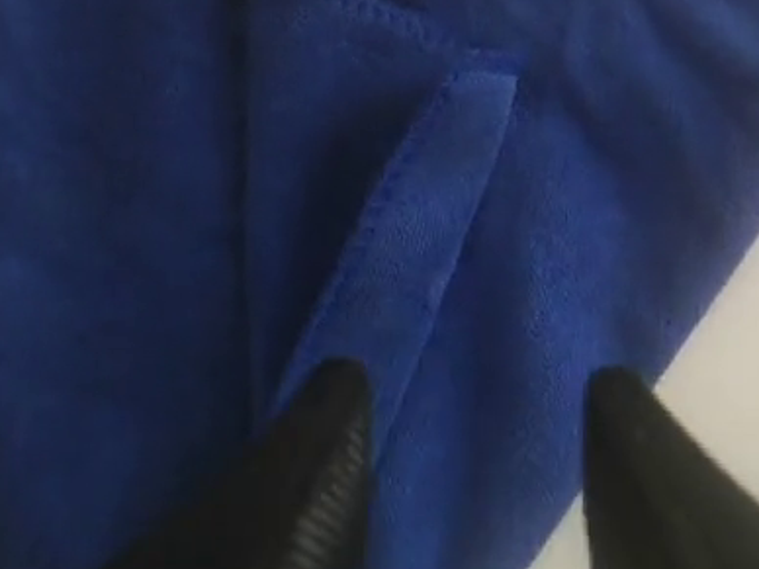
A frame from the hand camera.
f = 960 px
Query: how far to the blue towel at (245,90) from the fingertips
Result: 142 mm
